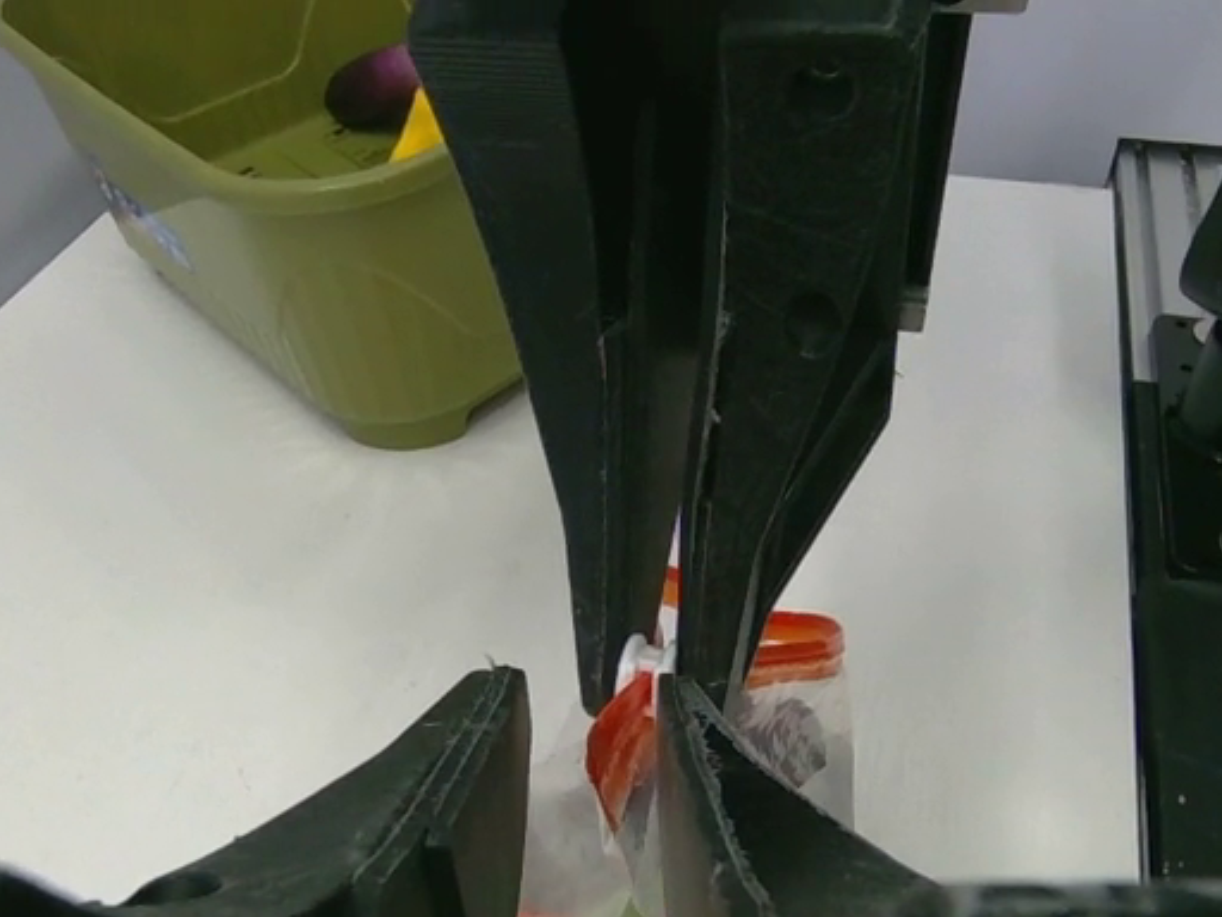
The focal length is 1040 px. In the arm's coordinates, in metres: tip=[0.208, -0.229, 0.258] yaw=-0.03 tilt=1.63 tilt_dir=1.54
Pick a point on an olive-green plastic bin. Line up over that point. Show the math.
Olive-green plastic bin: pixel (306, 239)
Where the gripper would land: (608, 814)
Gap right in the image ≈ -0.143 m
Gap up in the image ≈ 0.318 m
Image right, in the arm's axes = (cos(yaw), sin(yaw)) = (cos(-0.03), sin(-0.03)) = (1.000, -0.030)
Image up, in the arm's axes = (-sin(yaw), cos(yaw)) = (0.030, 1.000)
Move = gap right · image right + gap up · image up = -0.143 · (1.000, -0.030) + 0.318 · (0.030, 1.000) = (-0.133, 0.322) m
New position = tip + move = (0.208, -0.229) + (-0.133, 0.322) = (0.075, 0.093) m
Length of the move = √((-0.133)² + 0.322²) = 0.348 m
Already lined up (within 0.02 m)? 0.348 ≥ 0.02, so no
